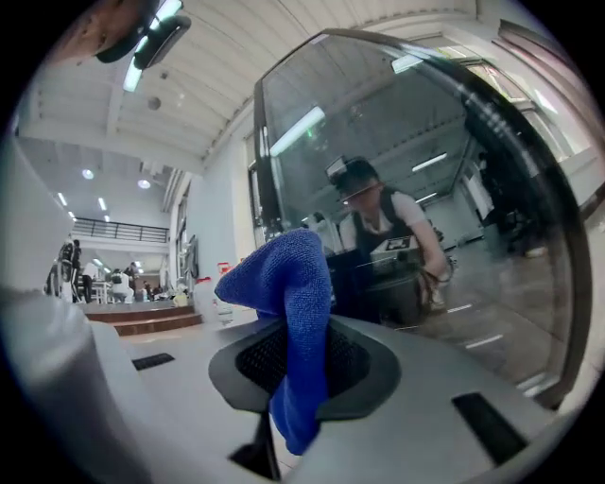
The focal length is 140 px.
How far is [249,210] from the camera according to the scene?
1671 mm

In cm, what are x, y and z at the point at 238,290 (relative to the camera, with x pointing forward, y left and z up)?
(9.4, 4.9, -3.3)

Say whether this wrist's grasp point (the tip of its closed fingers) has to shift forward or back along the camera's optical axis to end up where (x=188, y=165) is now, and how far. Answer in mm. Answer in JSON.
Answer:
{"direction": "forward", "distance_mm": 1995}

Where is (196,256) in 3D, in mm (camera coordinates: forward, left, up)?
(2183, 1994, -226)

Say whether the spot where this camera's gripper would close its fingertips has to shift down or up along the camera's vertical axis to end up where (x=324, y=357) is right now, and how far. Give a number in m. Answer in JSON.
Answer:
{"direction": "down", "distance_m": 0.023}

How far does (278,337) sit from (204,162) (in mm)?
3393

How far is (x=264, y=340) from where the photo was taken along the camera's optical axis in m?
0.07

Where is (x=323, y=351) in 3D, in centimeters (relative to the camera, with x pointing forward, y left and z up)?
(8.0, -1.1, -7.0)

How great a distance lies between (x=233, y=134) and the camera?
1.83 metres

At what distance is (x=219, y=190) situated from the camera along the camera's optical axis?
5.841 ft

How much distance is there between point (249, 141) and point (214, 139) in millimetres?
843

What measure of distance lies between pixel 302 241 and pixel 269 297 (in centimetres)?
4.4

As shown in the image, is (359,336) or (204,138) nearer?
(359,336)

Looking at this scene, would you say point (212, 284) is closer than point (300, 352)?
No

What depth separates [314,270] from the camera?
3.25 inches

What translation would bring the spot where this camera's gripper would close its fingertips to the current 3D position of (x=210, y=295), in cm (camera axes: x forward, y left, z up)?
(125.0, 106.6, -51.7)

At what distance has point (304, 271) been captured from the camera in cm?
8.3

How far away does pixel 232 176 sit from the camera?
1602 mm

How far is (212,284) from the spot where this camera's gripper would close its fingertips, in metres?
1.70

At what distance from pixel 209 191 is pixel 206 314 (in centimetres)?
189.6

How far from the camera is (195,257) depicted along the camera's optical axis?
2167 mm

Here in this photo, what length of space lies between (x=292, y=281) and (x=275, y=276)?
1.2cm

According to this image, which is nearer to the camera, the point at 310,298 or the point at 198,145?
the point at 310,298

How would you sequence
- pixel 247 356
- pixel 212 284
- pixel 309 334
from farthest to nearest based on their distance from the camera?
pixel 212 284, pixel 309 334, pixel 247 356

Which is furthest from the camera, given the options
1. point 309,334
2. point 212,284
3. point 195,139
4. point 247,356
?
point 195,139

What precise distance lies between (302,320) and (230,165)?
7.296ft

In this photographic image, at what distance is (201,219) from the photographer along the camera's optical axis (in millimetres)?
2140
